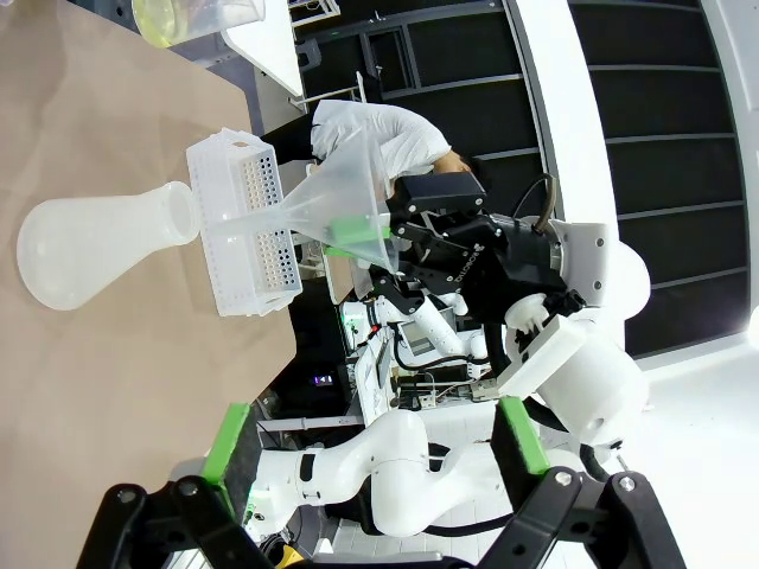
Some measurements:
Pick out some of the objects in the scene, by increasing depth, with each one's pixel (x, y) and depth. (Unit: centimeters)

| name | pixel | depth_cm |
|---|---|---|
| white plastic flask | [69, 250] | 30.2 |
| white plastic basket | [224, 171] | 58.8 |

